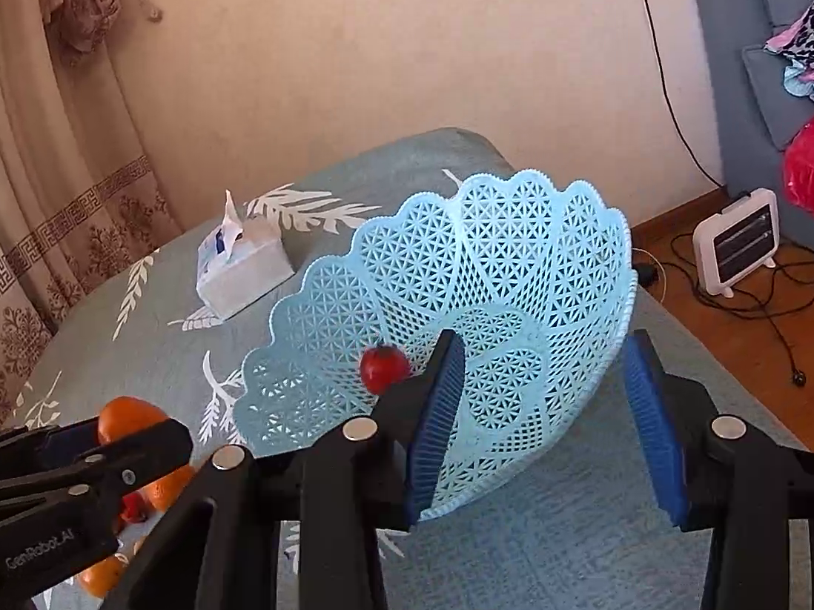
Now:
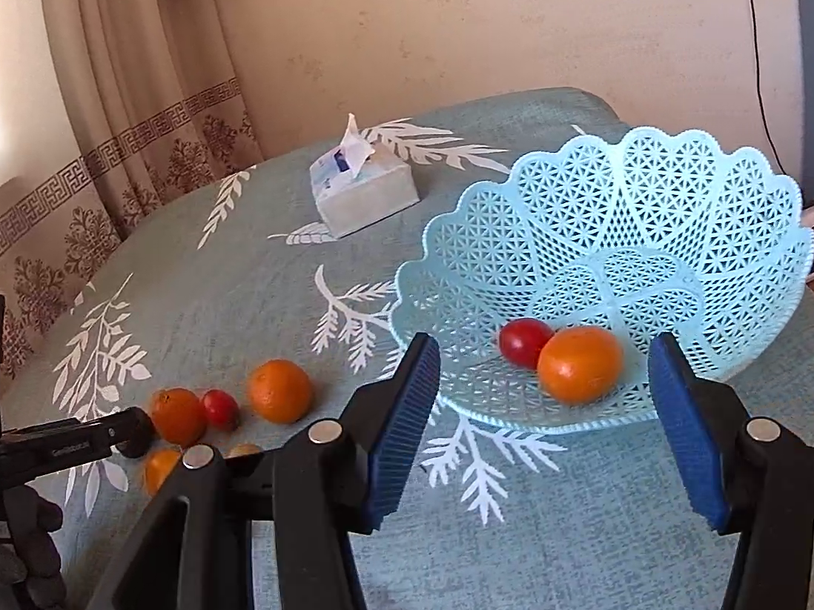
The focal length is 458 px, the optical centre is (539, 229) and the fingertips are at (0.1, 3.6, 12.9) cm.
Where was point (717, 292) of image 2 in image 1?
[561, 348]
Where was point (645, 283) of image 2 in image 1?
[488, 345]
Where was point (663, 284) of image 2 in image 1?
[506, 344]
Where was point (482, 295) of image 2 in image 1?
[333, 374]
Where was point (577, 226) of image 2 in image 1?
[424, 289]
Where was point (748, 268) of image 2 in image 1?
[588, 319]
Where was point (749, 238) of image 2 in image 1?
[589, 283]
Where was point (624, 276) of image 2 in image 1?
[468, 339]
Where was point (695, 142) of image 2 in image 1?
[528, 183]
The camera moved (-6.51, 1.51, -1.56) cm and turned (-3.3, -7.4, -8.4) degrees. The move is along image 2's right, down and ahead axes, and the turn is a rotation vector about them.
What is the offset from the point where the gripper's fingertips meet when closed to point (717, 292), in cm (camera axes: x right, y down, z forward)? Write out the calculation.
Same point in image 1: (561, 348)
Lens distortion: too large to triangulate
Estimated depth ≈ 23.2 cm
Right of the camera ≈ 9.6 cm
Down from the camera ≈ 3.4 cm
From the fingertips = (right, down, depth) − fingertips = (9.6, 3.4, 23.2) − (0.1, 3.6, 12.9) = (9.5, -0.2, 10.3) cm
Between the fingers? no
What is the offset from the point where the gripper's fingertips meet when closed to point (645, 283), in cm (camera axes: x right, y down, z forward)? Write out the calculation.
Same point in image 1: (488, 345)
Lens distortion: small
Corrected for the turn = (488, 345) rotated by (3.3, 7.4, 8.4) degrees = (533, 312)
Disparity in x = 533 − 645 = -112 px
Pixels from centre = 533 − 539 = -6 px
Depth = (focal length × move right − pixels from centre × move ahead) / disparity = (458 × (-6.51) − (-6) × (-1.56)) / (-112) = (-2981.58 − 9.36) / (-112) = -2990.94 / (-112) = 26.7 cm
Right of the camera = (x − centre x) × depth / focal length = (645 − 539) × 26.7 / 458 = 6.2 cm
Down from the camera = (y − centre y) × depth / focal length = (283 − 229) × 26.7 / 458 = 3.1 cm
From the fingertips = (right, down, depth) − fingertips = (6.2, 3.1, 26.7) − (0.1, 3.6, 12.9) = (6.1, -0.5, 13.8) cm
Between the fingers? no
